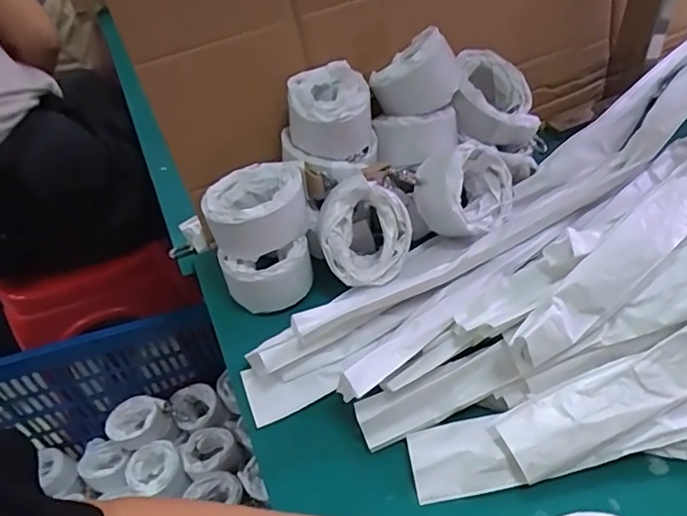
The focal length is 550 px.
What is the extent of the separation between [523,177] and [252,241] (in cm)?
31.2

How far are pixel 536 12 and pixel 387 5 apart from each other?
0.241m

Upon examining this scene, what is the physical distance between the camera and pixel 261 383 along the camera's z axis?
0.485m

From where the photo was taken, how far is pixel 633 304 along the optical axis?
0.409m

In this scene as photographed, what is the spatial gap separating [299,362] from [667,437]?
295 mm

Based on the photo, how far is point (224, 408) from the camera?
1.085m

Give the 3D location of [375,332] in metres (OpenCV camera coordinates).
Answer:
(0.029, 0.067, 0.490)

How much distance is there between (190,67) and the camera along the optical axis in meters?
0.573

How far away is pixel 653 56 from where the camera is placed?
0.686m

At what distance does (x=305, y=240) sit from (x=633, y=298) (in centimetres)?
29.4

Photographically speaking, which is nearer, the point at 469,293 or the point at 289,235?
the point at 469,293

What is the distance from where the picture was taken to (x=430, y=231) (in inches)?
23.34

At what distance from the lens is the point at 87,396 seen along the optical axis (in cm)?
108.6

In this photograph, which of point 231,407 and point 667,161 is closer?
point 667,161

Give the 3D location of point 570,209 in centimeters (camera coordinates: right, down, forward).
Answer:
(22.6, -4.9, 54.0)

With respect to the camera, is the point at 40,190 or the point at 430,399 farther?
the point at 40,190

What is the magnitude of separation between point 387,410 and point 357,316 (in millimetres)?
87

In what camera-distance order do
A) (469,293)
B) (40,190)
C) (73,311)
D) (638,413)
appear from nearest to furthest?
1. (638,413)
2. (469,293)
3. (40,190)
4. (73,311)

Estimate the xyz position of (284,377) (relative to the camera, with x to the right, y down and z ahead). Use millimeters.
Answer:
(-52, 106, 484)

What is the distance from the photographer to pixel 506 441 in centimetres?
39.8

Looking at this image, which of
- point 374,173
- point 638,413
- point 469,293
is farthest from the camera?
point 374,173

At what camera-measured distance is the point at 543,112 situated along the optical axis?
28.80 inches

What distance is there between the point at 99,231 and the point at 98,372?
275 mm
